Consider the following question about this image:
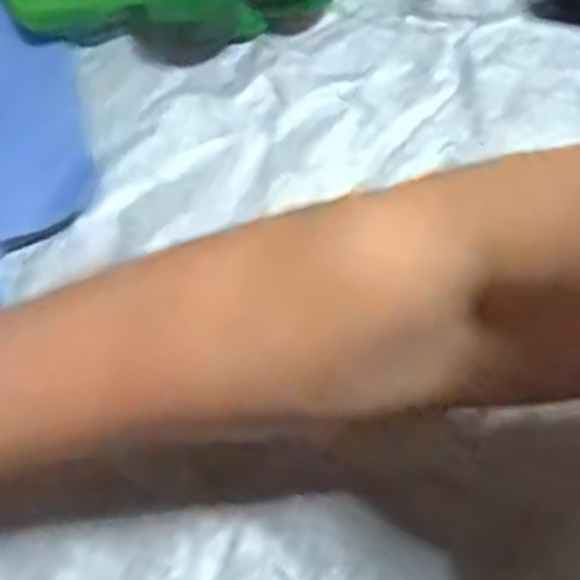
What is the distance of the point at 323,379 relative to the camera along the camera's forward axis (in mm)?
285

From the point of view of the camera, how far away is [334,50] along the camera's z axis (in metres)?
0.47

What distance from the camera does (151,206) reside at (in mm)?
435

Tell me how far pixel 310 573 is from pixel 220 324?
13.6 centimetres

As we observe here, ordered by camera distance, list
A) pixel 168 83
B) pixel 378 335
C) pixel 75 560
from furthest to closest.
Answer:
pixel 168 83 > pixel 75 560 > pixel 378 335

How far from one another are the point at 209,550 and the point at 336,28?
10.23 inches

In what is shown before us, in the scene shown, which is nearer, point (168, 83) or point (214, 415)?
point (214, 415)

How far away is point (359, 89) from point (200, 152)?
0.284 feet

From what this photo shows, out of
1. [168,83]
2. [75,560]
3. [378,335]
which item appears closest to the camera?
[378,335]

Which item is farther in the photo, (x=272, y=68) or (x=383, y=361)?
(x=272, y=68)

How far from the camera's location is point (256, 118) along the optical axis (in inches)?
17.90

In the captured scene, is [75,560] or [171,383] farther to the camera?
[75,560]

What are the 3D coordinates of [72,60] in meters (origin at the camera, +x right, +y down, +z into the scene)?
(-0.108, -0.114, 0.465)

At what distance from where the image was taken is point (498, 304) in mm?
277

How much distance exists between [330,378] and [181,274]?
57mm

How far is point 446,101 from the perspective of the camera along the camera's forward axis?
466mm

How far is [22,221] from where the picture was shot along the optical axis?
0.43m

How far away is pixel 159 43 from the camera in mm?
467

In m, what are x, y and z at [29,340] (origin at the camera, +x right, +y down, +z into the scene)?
(-0.080, 0.015, 0.295)

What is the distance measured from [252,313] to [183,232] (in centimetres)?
15.9

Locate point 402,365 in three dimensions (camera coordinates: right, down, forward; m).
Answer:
(0.034, 0.023, 0.286)

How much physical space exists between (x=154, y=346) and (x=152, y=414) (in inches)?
0.80

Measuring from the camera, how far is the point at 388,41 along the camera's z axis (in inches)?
18.71
